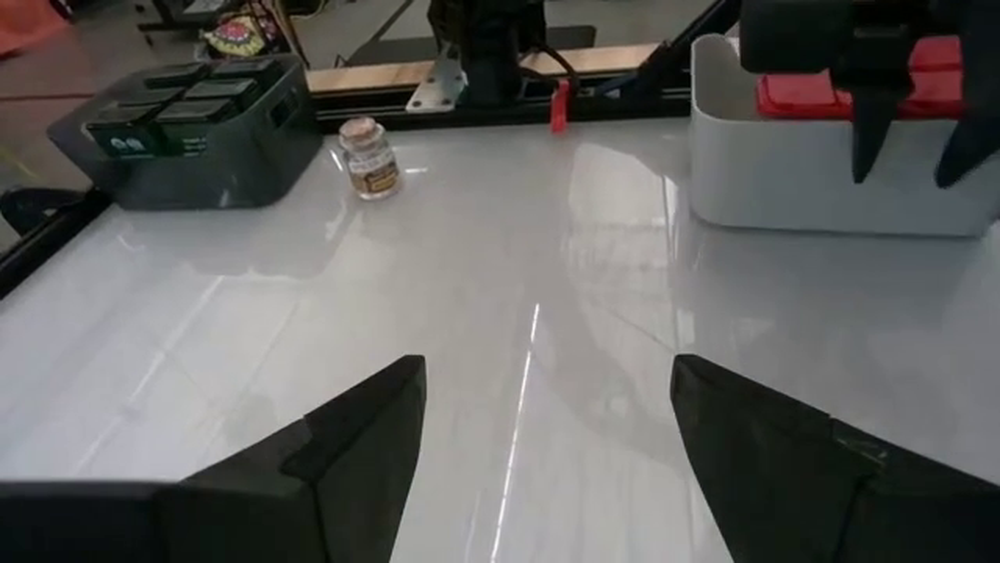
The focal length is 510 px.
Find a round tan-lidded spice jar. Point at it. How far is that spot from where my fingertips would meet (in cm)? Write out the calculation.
Where the fingertips would meet: pixel (551, 375), depth ≈ 11.0 cm
Round tan-lidded spice jar: pixel (369, 155), depth ≈ 40.6 cm
Forward = object depth − fingertip depth = 40.6 − 11.0 = 29.6 cm
Right of the fingertips ≈ -11.9 cm
Down from the fingertips ≈ -12.4 cm
Total distance = √(forward² + right² + down²) = √(29.6² + (-11.9)² + (-12.4)²) = 34.2 cm
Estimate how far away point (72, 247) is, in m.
0.443
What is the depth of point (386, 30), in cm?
329.4
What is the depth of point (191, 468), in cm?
27.1
